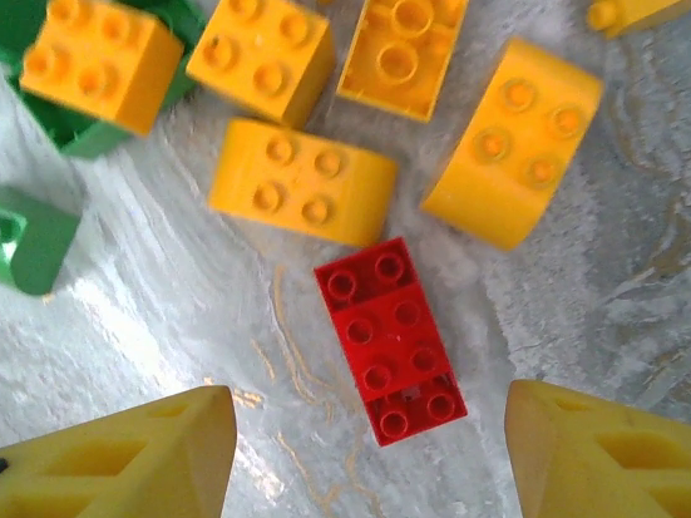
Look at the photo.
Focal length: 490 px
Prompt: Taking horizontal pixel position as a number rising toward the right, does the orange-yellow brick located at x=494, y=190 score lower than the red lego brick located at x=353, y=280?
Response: no

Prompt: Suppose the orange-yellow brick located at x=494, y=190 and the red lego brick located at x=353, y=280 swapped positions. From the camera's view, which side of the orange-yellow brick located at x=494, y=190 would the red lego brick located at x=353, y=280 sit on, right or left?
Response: right

